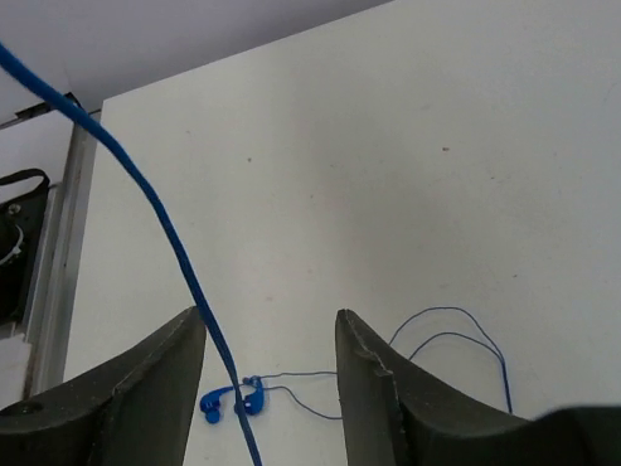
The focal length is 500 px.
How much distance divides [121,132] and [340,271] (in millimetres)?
413

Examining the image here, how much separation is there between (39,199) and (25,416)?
0.639 meters

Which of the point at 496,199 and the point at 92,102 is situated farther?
the point at 92,102

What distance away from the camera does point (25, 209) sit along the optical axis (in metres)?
0.612

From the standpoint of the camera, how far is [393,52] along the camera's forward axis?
65.2cm

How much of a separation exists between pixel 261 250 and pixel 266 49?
37.7 centimetres

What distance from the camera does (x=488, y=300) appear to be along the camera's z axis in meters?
0.394

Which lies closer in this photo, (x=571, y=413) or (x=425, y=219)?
(x=571, y=413)

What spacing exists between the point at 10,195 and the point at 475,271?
0.592m

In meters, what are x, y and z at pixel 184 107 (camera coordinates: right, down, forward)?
(-0.174, -0.172, 0.685)

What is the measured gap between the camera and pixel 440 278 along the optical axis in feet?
1.366

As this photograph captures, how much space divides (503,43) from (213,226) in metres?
0.406

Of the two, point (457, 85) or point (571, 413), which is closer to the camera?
point (571, 413)

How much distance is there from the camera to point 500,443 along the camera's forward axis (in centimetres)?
4.4

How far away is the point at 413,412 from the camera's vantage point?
0.238 feet

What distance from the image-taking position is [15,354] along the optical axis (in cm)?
46.8

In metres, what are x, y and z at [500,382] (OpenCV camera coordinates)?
(0.136, 0.107, 0.350)

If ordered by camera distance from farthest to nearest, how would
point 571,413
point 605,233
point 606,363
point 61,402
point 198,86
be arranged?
point 198,86 > point 605,233 > point 606,363 > point 61,402 > point 571,413

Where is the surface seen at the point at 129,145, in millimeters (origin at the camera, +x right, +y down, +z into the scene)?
(-243, -117, 657)

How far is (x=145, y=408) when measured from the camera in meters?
0.085

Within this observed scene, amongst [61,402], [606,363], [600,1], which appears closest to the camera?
[61,402]

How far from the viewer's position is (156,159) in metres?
0.623

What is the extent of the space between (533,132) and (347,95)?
221 millimetres
